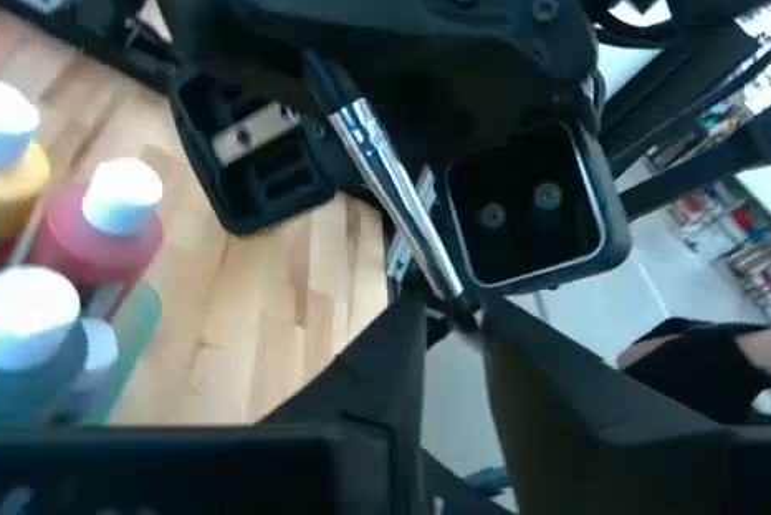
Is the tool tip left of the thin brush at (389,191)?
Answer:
No
